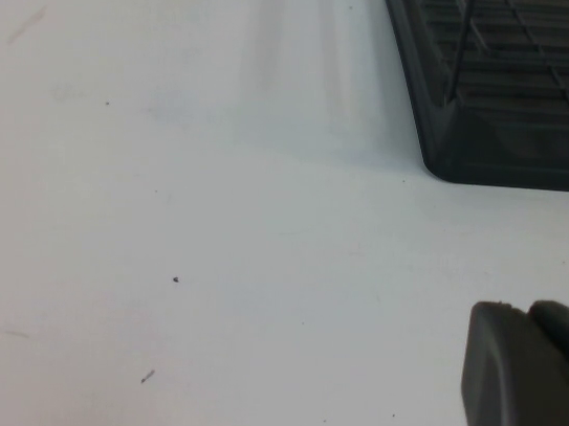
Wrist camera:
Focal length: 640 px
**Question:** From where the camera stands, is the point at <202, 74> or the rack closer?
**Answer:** the rack

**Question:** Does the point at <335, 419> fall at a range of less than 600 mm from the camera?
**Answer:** yes

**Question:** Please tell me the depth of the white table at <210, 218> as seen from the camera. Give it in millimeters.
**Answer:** 336 mm

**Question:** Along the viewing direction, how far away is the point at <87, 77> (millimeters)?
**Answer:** 431 mm

